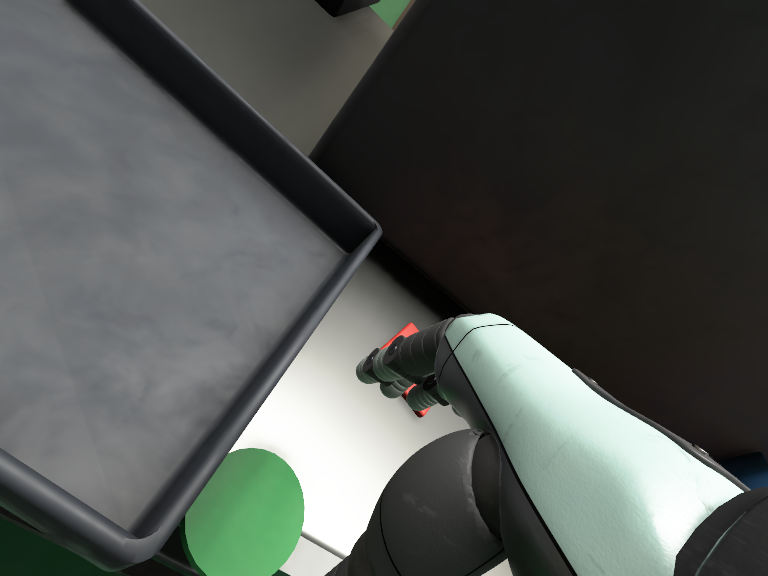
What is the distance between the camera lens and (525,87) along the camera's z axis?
1.081ft

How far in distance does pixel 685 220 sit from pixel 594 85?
5.88 inches

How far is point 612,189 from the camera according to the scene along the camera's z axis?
1.185 feet

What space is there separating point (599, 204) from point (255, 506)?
0.365 metres

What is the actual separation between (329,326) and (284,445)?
4.32 inches

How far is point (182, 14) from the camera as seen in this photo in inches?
18.12

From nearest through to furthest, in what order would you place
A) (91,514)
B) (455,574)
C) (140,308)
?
(455,574)
(91,514)
(140,308)

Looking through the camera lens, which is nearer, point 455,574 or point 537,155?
point 455,574

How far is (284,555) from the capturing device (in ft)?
0.766

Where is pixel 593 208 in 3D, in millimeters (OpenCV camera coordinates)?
(193, -73, 376)

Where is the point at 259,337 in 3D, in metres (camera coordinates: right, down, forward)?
(-0.091, 0.036, 0.298)

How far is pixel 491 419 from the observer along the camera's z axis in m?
0.096

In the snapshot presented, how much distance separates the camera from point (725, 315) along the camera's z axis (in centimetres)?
40.8

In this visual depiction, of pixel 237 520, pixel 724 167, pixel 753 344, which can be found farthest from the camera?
pixel 753 344

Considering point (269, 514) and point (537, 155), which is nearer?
point (269, 514)

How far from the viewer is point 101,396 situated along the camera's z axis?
8.65 inches

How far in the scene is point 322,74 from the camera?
0.597 metres

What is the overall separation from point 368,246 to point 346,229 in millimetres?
48

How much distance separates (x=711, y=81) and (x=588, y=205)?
0.119m

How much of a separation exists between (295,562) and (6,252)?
24.1 cm

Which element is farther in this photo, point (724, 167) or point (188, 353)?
point (724, 167)

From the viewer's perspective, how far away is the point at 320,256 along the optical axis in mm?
382

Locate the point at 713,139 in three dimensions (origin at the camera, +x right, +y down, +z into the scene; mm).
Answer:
(258, -116, 319)
